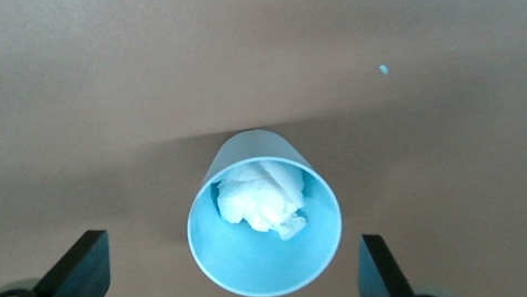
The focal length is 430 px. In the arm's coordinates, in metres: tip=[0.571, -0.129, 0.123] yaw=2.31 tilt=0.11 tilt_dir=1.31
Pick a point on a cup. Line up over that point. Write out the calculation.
Cup: pixel (265, 229)
Going straight down, the gripper lands at: (235, 174)
Error right in the picture ≈ 0.017 m
Error up in the picture ≈ -0.036 m
Picture right, in the arm's axes = (cos(yaw), sin(yaw)) = (cos(2.31), sin(2.31)) = (-0.674, 0.739)
Picture up, in the arm's axes = (-sin(yaw), cos(yaw)) = (-0.739, -0.674)
Move = error right * picture right + error up * picture up = 0.017 * (-0.674, 0.739) + (-0.036) * (-0.739, -0.674) = (0.015, 0.037) m
Goal = tip + move = (0.571, -0.129) + (0.015, 0.037) = (0.586, -0.092) m
Distance to move = sqrt(0.015^2 + 0.037^2) = 0.040 m
Lined up to begin with (within 0.02 m)? 0.040 >= 0.02, so no
